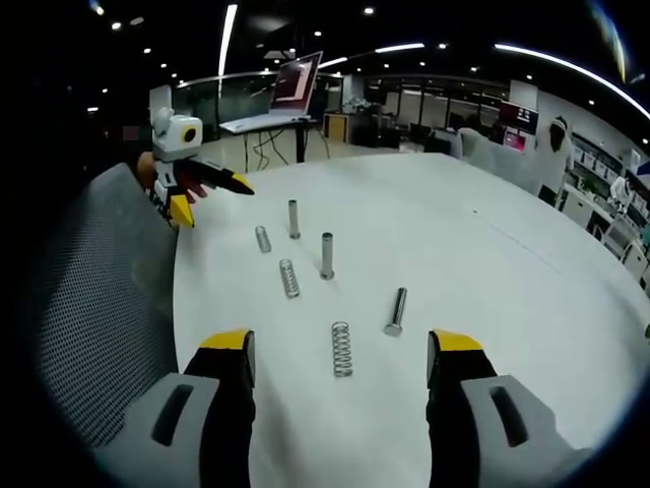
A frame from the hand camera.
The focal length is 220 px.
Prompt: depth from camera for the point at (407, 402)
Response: Approx. 0.13 m.

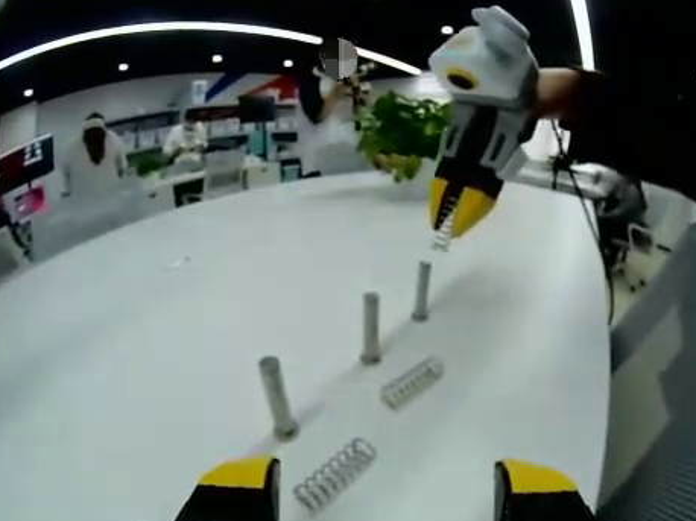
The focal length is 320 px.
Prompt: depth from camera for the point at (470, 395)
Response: Approx. 0.21 m.

